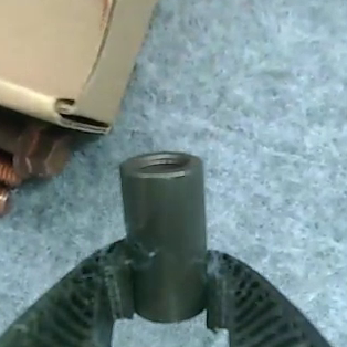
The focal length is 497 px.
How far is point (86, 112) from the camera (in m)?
0.118
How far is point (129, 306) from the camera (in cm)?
10.8
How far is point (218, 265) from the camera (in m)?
0.113
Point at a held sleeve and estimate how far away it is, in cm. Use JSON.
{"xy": [162, 202], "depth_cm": 9.6}
